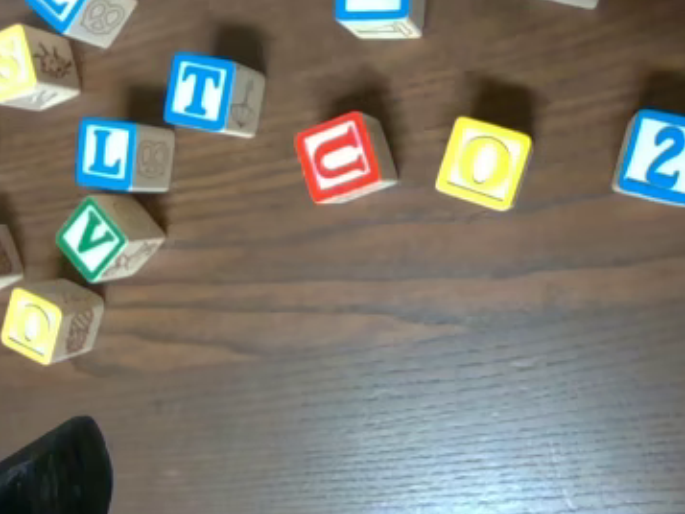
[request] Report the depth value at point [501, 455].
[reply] I'd estimate 26.9cm.
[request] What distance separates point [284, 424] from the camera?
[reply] The camera is 30.2cm from point [284, 424].
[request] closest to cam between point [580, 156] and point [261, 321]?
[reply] Should be point [580, 156].
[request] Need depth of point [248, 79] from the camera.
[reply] It's 27.3cm away.
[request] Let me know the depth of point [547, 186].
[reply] Looks like 25.3cm.
